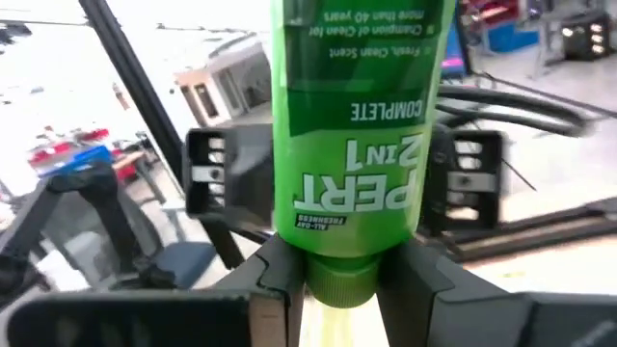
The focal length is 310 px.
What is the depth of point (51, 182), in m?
0.59
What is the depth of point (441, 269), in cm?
6.7
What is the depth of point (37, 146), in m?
3.66
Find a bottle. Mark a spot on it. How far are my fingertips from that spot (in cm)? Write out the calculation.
Where the fingertips would meet: at (338, 228), depth ≈ 10.9 cm
Bottle: at (349, 125), depth ≈ 6.7 cm
Forward = object depth - fingertip depth = 6.7 - 10.9 = -4.2 cm
Right of the fingertips ≈ -0.2 cm
Down from the fingertips ≈ -2.9 cm
Total distance = √(forward² + right² + down²) = √((-4.2)² + (-0.2)² + (-2.9)²) = 5.1 cm
